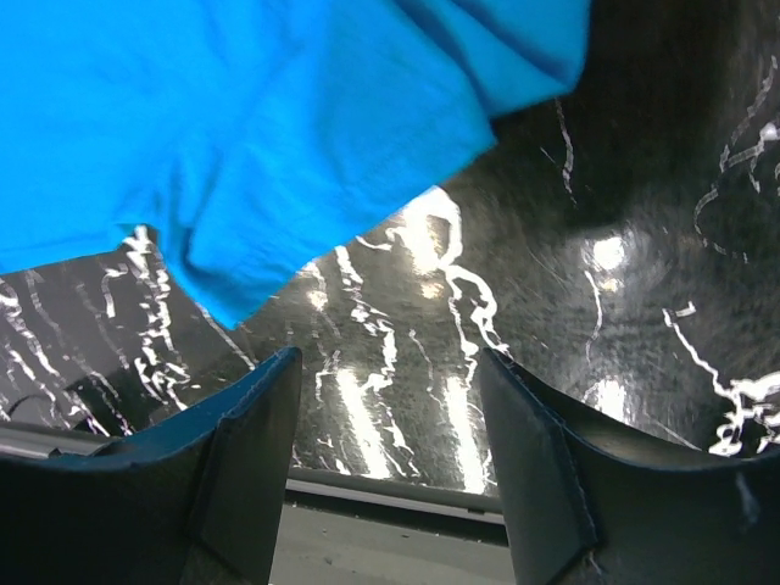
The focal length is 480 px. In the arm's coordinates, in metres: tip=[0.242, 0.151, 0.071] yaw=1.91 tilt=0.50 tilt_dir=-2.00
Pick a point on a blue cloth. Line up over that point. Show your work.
Blue cloth: at (258, 131)
Going straight down, the gripper lands at: (446, 272)
Offset right in the image ~ -0.067 m
Offset up in the image ~ 0.057 m
Image right, in the arm's axes = (cos(yaw), sin(yaw)) = (cos(1.91), sin(1.91)) = (-0.333, 0.943)
Image up, in the arm's axes = (-sin(yaw), cos(yaw)) = (-0.943, -0.333)
Move = offset right * image right + offset up * image up = -0.067 * (-0.333, 0.943) + 0.057 * (-0.943, -0.333) = (-0.031, -0.082) m
Target = tip + move = (0.242, 0.151) + (-0.031, -0.082) = (0.211, 0.069) m
Length of the move = sqrt((-0.031)**2 + (-0.082)**2) = 0.088 m
Lined up to begin with (within 0.02 m)? 0.088 >= 0.02, so no
